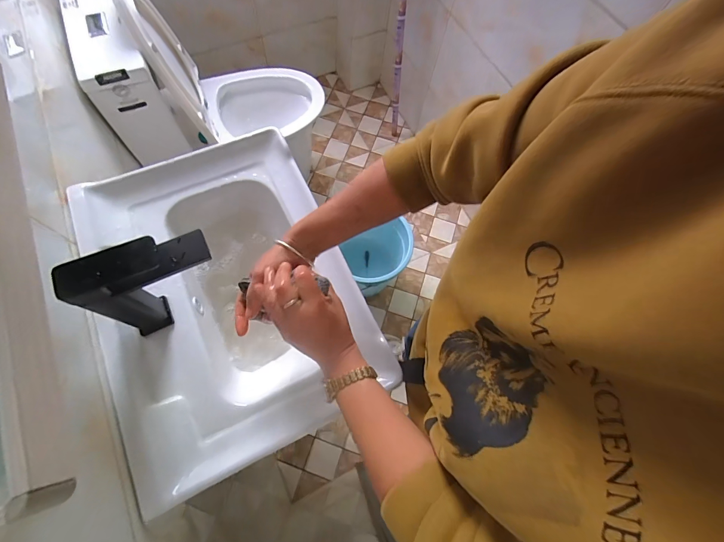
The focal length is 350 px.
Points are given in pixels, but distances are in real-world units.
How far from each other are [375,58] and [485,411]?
1.860 m

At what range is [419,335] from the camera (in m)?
0.463

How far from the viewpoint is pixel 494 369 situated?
0.274 m

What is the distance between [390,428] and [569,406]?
18.6 cm

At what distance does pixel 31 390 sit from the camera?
0.395 m

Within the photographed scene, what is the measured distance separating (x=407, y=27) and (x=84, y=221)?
1.298 metres

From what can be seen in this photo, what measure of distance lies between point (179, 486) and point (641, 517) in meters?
0.463

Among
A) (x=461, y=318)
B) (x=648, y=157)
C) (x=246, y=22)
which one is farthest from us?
(x=246, y=22)

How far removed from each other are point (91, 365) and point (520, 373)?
50.7 centimetres

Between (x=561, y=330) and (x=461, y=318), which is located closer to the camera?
(x=561, y=330)

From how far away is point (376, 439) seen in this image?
13.81 inches

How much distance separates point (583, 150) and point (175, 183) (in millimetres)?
616

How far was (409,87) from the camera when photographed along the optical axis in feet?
5.088

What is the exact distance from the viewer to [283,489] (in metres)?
1.189

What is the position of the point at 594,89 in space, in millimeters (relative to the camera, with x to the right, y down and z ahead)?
(126, -99, 189)

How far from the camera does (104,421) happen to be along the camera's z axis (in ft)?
1.422

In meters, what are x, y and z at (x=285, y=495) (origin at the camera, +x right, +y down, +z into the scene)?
(-0.257, 0.751, 1.168)

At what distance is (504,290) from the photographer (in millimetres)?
250

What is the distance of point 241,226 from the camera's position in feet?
2.112

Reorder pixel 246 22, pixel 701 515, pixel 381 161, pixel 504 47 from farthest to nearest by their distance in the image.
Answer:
pixel 246 22 > pixel 504 47 > pixel 381 161 > pixel 701 515

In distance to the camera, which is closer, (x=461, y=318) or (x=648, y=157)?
(x=648, y=157)

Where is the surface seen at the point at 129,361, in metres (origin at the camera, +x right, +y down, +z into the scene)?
(-0.326, 0.126, 0.478)
